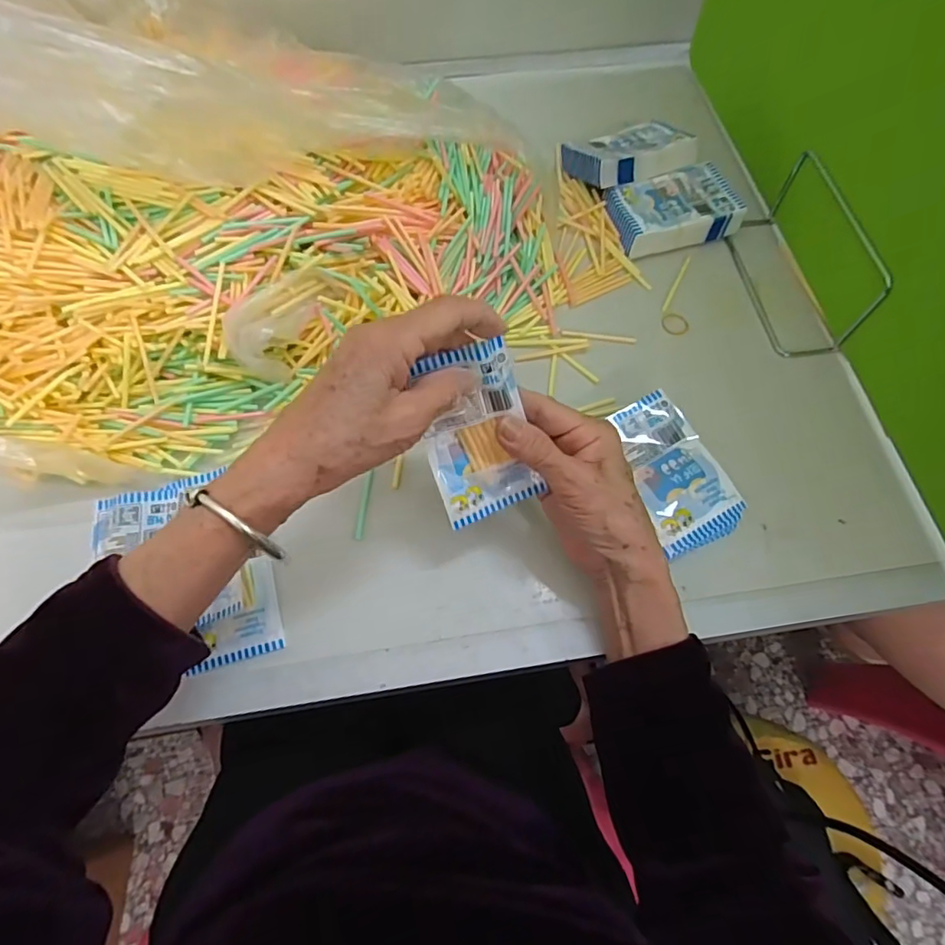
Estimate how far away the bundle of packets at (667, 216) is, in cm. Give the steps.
Edge pixels: (617, 233), (740, 197)
Real span ≈ 11.6 cm
Span in pixels = √((740 − 617)² + (233 − 197)²) = 128 px
Focal length ≈ 560 px
Distance = focal length × real span ÷ span in pixels = 560 × 11.6 ÷ 128 = 50.8 cm
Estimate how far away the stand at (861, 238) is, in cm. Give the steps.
Edge pixels: (785, 178), (869, 319)
Real span ≈ 13.4 cm
Span in pixels = √((869 − 785)² + (319 − 178)²) = 164 px
Distance = focal length × real span ÷ span in pixels = 560 × 13.4 ÷ 164 = 45.8 cm
